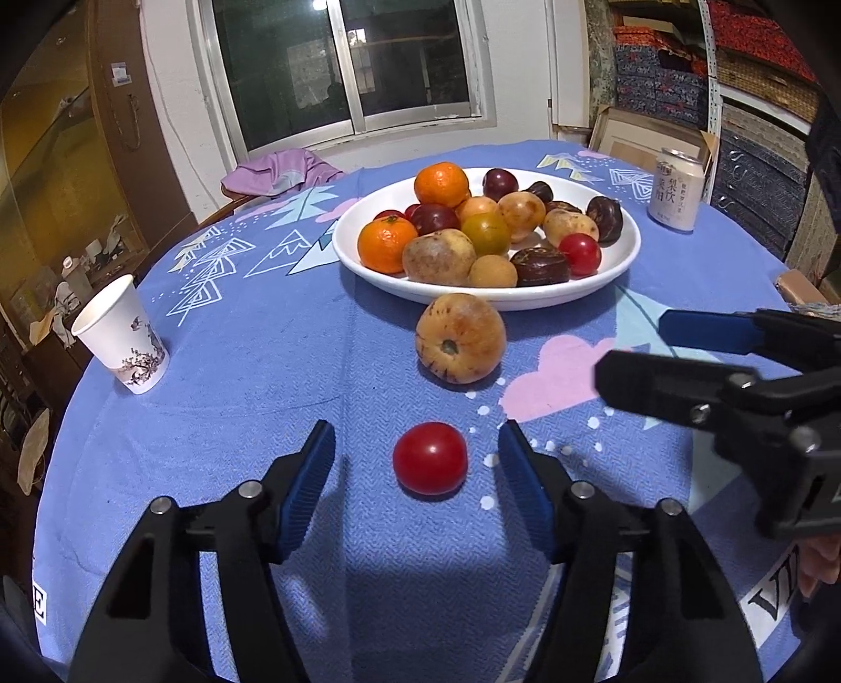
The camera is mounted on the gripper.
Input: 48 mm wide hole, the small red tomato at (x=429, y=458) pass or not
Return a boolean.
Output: True
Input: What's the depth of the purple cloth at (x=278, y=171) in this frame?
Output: The depth is 88.3 cm.
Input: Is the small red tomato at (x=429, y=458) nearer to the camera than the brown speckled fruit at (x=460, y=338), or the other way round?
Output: It looks like the small red tomato is nearer.
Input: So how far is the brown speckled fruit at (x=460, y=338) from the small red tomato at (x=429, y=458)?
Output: Roughly 5.8 cm.
